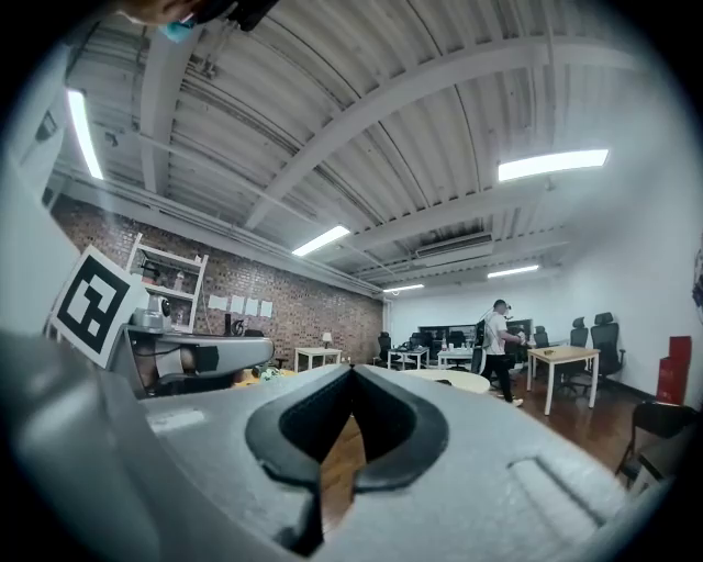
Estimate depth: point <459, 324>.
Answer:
Approx. 14.4 ft.
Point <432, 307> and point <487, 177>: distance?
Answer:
Approx. 13.6 ft.
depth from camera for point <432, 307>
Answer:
Approx. 16.3 ft.
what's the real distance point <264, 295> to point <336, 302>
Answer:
Approx. 6.4 ft.
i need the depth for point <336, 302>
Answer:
Approx. 14.4 ft.
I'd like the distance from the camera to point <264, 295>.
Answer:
Approx. 9.5 ft.
